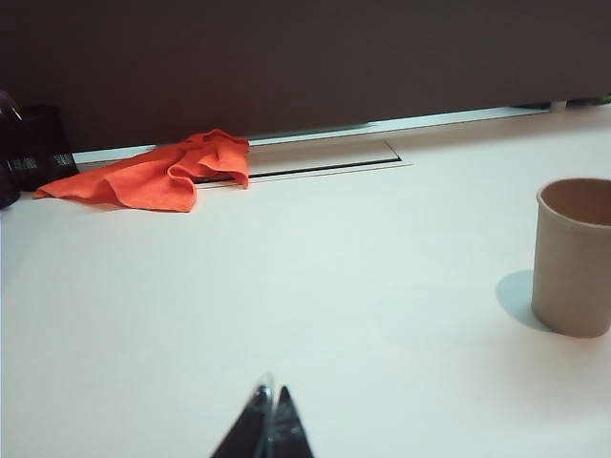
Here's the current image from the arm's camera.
Operator: What forward distance along the tool axis separates the fingertips from the paper cup, in mm? Tell me briefly.
Robot: Roughly 168 mm ahead of the tips.
Operator: How should I move, left or right, to get my gripper in line with the paper cup? Answer in a sentence.
Robot: It's right for the paper cup.
